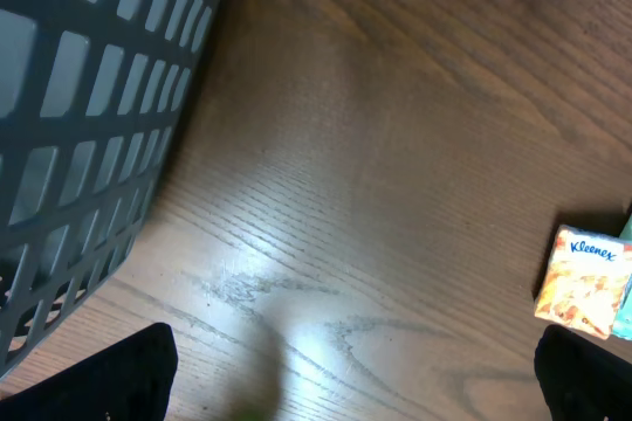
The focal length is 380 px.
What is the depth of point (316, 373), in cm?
32.9
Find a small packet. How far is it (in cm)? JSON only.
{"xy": [593, 259], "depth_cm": 28.1}
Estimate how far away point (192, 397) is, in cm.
33.0
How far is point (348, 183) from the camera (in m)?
0.292
